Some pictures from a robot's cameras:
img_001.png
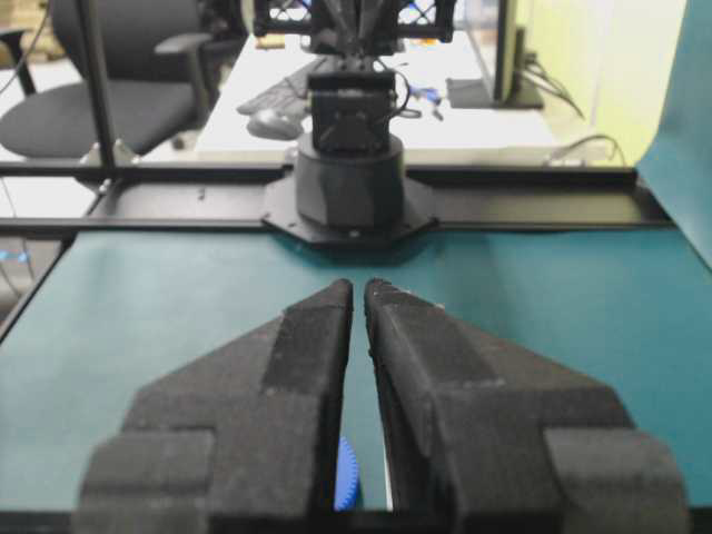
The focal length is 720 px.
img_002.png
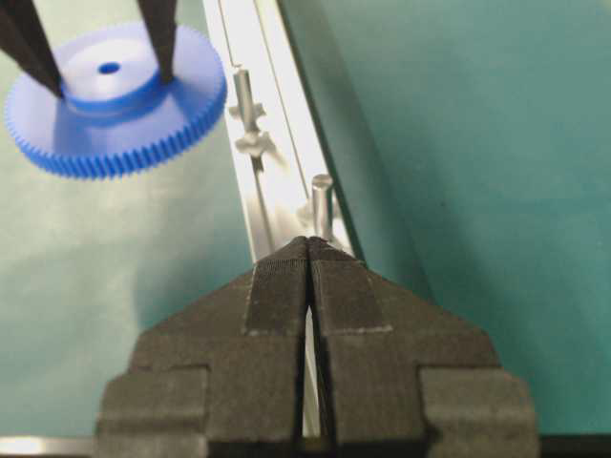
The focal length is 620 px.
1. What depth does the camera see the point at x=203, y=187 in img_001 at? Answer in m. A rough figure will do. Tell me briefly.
Around 0.93 m.
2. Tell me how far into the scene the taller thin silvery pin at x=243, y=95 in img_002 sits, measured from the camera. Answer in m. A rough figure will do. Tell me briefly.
0.40 m from the camera.
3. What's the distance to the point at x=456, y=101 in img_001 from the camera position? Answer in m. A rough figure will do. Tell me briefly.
1.29 m or so.
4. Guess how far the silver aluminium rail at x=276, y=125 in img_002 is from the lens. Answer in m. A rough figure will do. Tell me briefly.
0.44 m, roughly.
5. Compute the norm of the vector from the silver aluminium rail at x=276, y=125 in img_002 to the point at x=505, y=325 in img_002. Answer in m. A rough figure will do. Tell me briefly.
About 0.21 m.
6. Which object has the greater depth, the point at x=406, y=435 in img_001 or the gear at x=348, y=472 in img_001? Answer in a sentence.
The farther one is the gear at x=348, y=472 in img_001.
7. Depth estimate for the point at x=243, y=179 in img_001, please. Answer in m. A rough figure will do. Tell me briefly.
Around 0.94 m.
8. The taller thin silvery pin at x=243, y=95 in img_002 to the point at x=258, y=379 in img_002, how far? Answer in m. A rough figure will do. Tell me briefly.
Around 0.34 m.
